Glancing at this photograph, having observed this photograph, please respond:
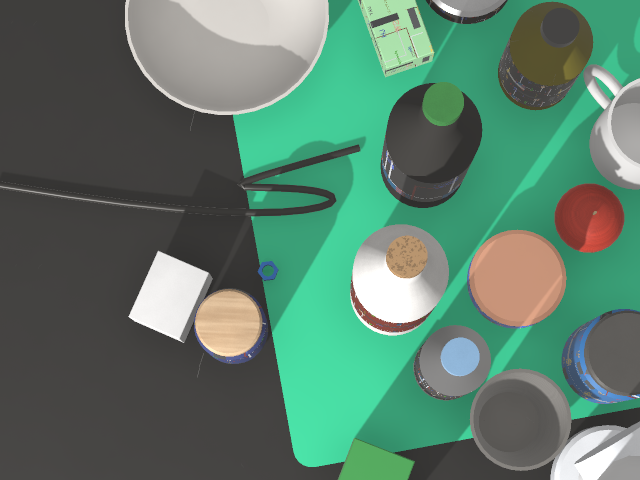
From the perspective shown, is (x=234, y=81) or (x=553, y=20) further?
(x=234, y=81)

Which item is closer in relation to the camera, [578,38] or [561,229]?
[578,38]

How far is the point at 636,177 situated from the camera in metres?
1.594

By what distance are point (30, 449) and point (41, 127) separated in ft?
0.947

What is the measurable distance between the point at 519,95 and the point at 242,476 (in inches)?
16.34

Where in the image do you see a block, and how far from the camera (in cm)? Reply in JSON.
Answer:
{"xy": [170, 296], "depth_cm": 159.3}

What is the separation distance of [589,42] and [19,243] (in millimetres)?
534

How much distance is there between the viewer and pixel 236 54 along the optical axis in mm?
1668

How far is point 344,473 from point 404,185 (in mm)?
247

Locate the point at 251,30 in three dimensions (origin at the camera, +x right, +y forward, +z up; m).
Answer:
(-0.062, 1.670, 0.189)

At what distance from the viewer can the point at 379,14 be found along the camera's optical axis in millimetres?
1636

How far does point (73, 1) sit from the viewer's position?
1.679m

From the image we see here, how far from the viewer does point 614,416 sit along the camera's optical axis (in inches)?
64.30

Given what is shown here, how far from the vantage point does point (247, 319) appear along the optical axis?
5.081 feet

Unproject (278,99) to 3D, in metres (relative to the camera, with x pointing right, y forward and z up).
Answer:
(-0.036, 1.620, 0.123)

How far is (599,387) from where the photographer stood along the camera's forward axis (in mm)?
1512

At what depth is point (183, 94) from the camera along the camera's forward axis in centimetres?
164.1
